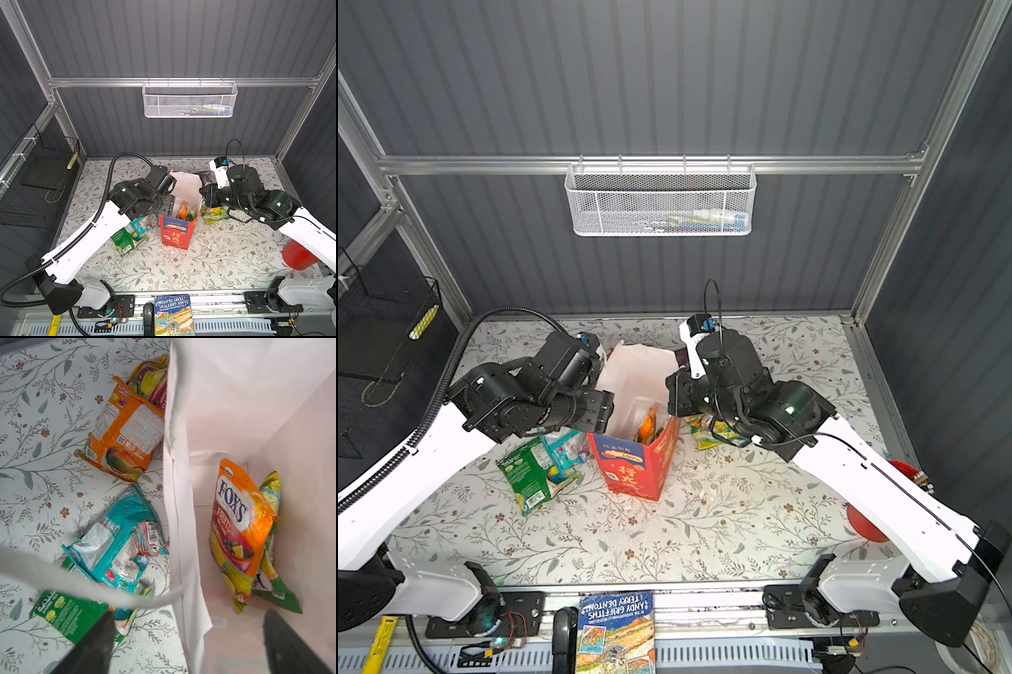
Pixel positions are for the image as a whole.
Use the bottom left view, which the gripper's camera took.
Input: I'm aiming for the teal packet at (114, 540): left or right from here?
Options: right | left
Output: left
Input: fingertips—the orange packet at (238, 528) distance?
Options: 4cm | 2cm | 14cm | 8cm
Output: 14cm
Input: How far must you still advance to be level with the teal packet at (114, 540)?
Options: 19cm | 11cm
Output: 19cm
